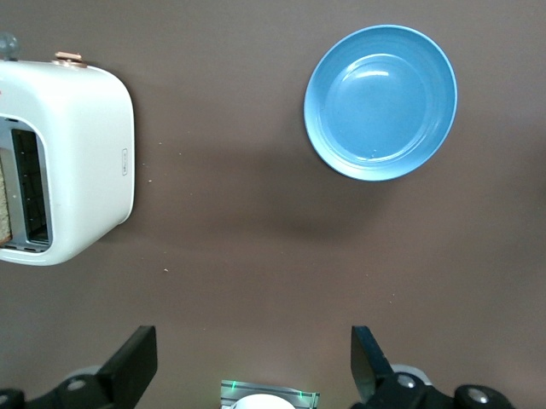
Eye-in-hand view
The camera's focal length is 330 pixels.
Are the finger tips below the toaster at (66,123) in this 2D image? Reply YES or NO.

YES.

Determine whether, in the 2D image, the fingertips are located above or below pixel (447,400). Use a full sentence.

In the 2D image, the fingertips are above pixel (447,400).

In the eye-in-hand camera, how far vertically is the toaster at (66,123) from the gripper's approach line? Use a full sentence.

For the arm to point straight at the toaster, its up/down shift in the gripper's own frame is 0.134 m up.

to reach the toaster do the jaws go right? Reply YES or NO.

NO

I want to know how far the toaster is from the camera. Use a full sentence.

Seen from the camera, the toaster lies at a depth of 0.334 m.

